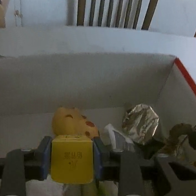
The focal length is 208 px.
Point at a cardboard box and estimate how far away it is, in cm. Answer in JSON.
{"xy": [78, 75], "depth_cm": 28.3}
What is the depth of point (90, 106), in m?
0.329
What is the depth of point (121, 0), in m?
1.020
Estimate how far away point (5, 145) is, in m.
0.277
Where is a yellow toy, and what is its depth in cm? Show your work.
Pixel: (71, 122)
Endpoints: (51, 121), (94, 124)
Apparent size = sqrt((94 - 51)^2 + (124 - 121)^2) = 43 px
Physical size: about 5.8 cm
Distance from the camera = focal length * physical size / apparent size = 208 * 5.8 / 43 = 28.1 cm
